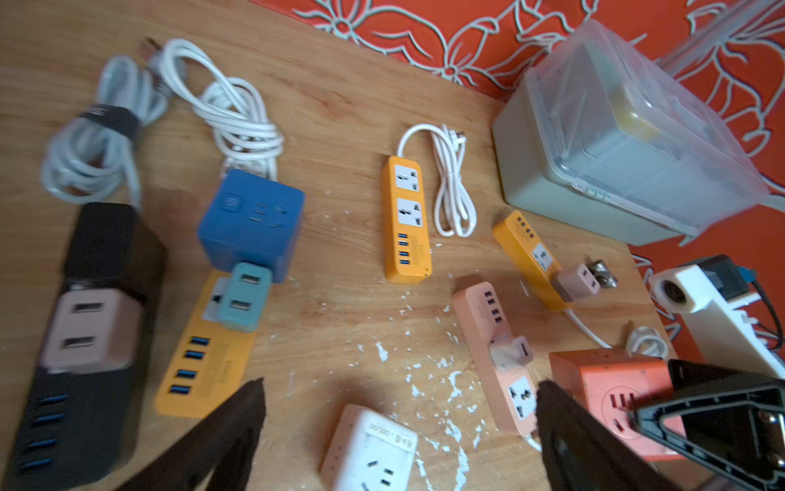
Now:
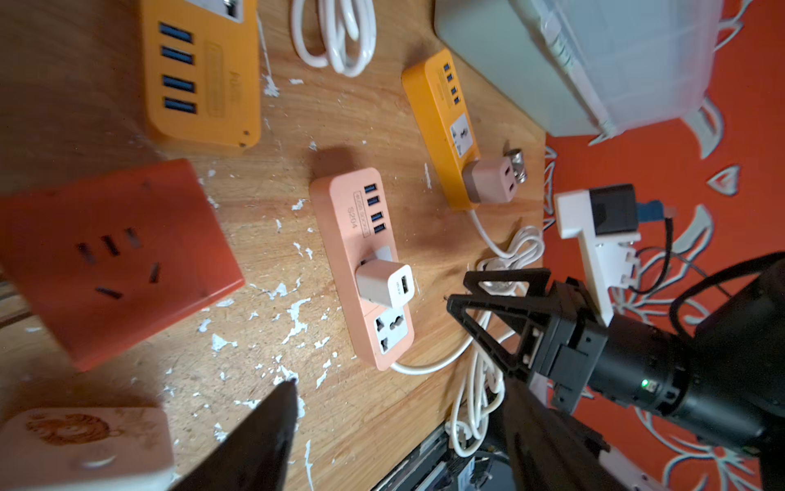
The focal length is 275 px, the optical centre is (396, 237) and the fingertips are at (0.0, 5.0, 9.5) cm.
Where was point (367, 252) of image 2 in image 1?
[494, 334]
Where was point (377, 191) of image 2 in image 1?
[492, 296]
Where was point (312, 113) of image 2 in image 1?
[447, 258]
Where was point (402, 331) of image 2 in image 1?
[531, 404]
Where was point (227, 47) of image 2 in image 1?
[417, 236]
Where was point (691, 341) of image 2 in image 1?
out of view
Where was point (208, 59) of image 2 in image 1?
[412, 242]
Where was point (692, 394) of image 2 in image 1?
out of view
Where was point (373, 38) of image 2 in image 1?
[475, 216]
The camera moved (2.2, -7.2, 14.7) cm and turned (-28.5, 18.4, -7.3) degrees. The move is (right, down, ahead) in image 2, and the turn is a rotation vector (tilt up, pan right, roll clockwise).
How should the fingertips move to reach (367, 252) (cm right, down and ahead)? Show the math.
In image 1: (494, 334)
Lens distortion: small, but non-square pixels can throw off triangulation
Depth ≈ 22.2 cm
Right of the camera = (x - centre x) × depth / focal length = (367 - 396) × 22.2 / 275 = -2.3 cm
Down from the camera = (y - centre y) × depth / focal length = (252 - 237) × 22.2 / 275 = 1.2 cm
From the fingertips = (right, down, depth) - fingertips = (-2.3, 1.2, 22.2) - (0.0, 5.0, 9.5) = (-2.3, -3.8, 12.7) cm
Between the fingers? no
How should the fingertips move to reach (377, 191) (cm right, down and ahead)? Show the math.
In image 1: (492, 296)
Lens distortion: small, but non-square pixels can throw off triangulation
Depth ≈ 22.5 cm
Right of the camera ≈ -1.5 cm
Down from the camera ≈ -3.6 cm
From the fingertips = (right, down, depth) - fingertips = (-1.5, -3.6, 22.5) - (0.0, 5.0, 9.5) = (-1.5, -8.6, 13.0) cm
Between the fingers? no
